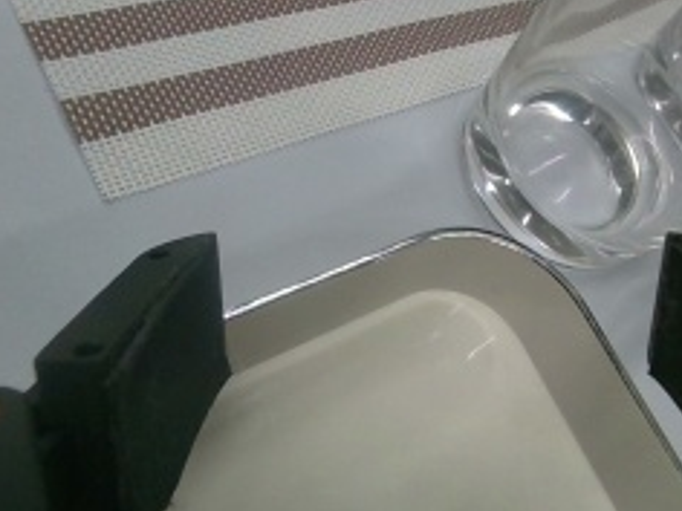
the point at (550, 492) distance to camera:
6 in
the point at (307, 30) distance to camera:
7 in
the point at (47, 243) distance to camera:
5 in
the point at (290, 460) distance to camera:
5 in
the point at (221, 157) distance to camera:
6 in
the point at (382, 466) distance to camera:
5 in
